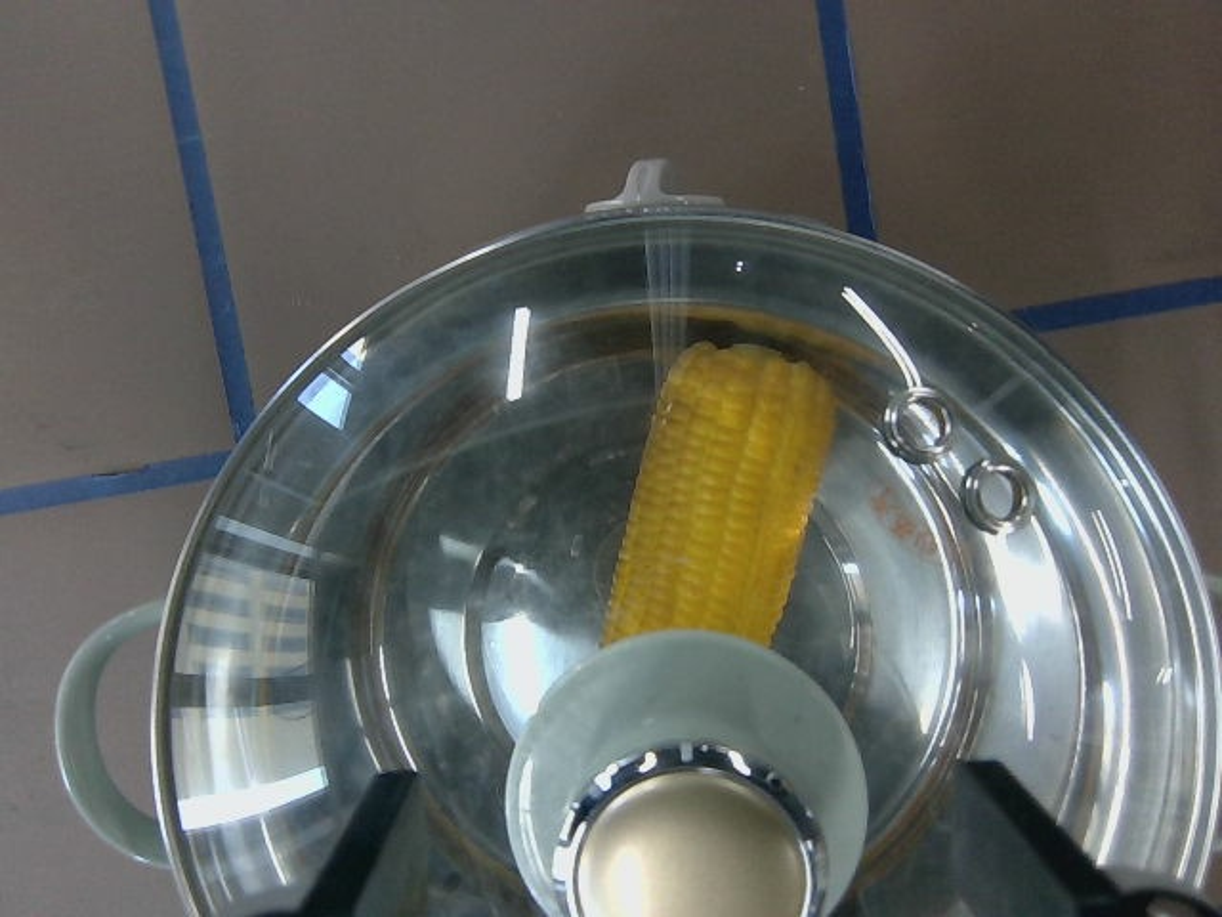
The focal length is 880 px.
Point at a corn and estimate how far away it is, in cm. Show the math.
Location: (745, 419)
Edges: (636, 483), (805, 525)
Size in pixels = sqrt((805 - 636)^2 + (525 - 483)^2) = 174 px
Actual size: about 4.8 cm
Distance from the camera = focal length * actual size / size in pixels = 880 * 4.8 / 174 = 24.3 cm
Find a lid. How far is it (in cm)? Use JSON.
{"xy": [401, 558], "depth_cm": 26.0}
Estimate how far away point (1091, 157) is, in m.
0.314
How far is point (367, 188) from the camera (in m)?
0.324
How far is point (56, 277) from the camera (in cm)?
33.1
